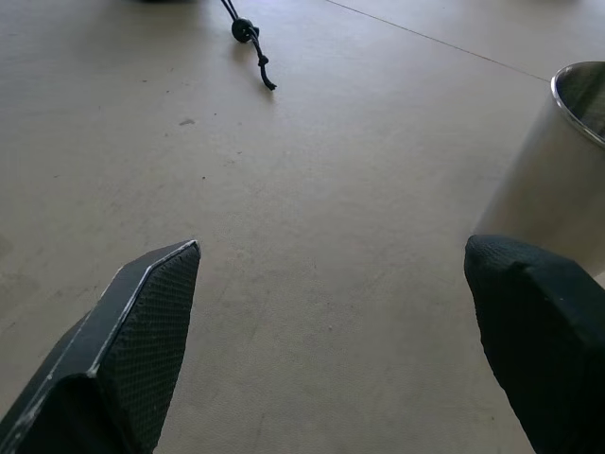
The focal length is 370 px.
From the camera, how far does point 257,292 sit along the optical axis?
14.8 cm

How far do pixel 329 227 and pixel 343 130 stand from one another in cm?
7.4

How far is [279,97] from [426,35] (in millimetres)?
171

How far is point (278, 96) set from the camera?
23.0 centimetres

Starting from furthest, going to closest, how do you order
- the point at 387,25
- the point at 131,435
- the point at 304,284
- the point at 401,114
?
1. the point at 387,25
2. the point at 401,114
3. the point at 304,284
4. the point at 131,435

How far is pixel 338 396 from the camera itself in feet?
0.412

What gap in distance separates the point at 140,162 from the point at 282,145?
74mm

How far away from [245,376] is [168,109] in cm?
15.5

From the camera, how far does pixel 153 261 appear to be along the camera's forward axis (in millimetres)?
77

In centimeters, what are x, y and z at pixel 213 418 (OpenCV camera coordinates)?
(-2.7, 6.2, 11.8)

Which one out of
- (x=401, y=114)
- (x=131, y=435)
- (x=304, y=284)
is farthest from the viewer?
(x=401, y=114)

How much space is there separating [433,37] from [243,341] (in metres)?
0.303

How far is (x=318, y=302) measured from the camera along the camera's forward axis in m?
0.147

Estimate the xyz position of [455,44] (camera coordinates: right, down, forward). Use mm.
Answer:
(134, -154, 309)

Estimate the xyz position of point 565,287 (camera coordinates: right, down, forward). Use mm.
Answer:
(46, 10, 62)

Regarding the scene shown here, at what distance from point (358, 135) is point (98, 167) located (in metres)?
0.139

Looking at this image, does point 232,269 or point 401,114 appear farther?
point 401,114

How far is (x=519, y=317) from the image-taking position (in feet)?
0.234

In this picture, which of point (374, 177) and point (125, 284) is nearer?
point (125, 284)

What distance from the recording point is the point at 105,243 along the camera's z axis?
152mm

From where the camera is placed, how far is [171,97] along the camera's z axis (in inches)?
8.53

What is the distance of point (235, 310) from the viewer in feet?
0.467

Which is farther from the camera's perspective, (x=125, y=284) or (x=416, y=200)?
(x=416, y=200)
